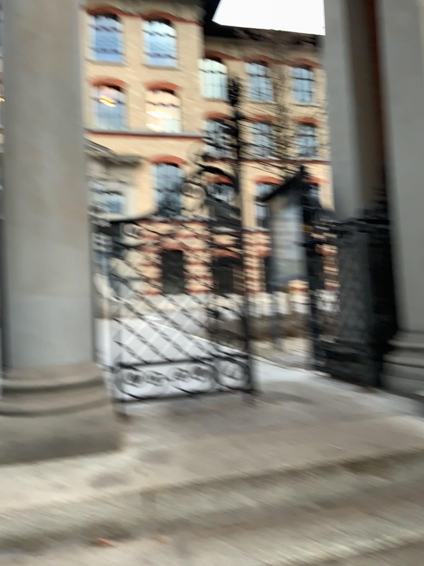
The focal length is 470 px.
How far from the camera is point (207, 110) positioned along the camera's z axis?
2828 mm

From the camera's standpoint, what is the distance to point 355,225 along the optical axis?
312cm

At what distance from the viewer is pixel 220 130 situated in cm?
286

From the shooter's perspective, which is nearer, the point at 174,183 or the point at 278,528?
the point at 278,528

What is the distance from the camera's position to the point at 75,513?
1.51 metres

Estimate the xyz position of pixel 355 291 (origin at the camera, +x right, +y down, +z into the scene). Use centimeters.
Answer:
(102, 11, 333)

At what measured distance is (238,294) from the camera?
9.28 feet

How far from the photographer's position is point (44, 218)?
2029 millimetres

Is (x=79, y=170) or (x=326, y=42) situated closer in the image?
(x=79, y=170)

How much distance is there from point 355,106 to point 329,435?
243 cm

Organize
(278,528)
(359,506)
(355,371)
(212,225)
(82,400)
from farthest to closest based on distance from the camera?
(355,371), (212,225), (82,400), (359,506), (278,528)

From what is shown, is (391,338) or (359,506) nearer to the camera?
(359,506)

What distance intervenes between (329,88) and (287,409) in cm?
239

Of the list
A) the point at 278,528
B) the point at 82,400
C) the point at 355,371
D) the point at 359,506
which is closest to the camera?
the point at 278,528

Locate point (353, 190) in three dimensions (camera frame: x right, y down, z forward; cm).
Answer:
(101, -62, 335)

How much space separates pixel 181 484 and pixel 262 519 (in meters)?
0.29

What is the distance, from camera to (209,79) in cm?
283

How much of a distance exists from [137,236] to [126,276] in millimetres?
238

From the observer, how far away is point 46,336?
2.01 meters

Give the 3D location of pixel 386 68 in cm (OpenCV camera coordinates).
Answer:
(107, -126, 286)

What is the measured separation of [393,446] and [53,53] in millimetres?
2232

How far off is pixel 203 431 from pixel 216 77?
204 cm

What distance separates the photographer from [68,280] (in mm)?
2078
